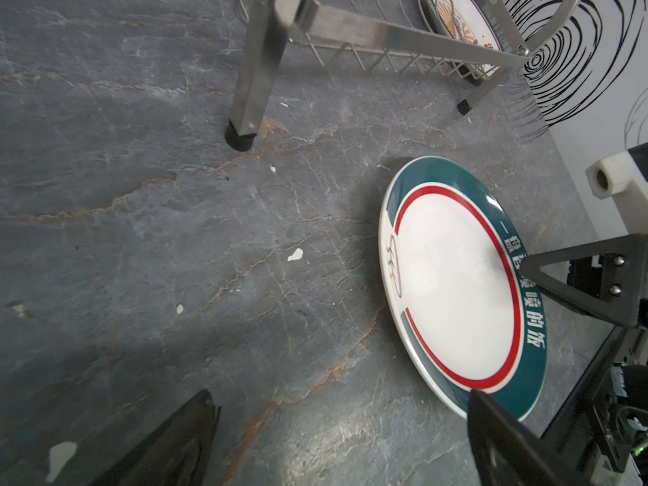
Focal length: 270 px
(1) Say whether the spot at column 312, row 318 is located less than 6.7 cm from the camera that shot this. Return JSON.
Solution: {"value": false}
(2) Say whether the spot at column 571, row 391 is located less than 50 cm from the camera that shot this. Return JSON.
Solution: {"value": true}
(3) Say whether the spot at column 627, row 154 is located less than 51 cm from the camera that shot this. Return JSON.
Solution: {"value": true}
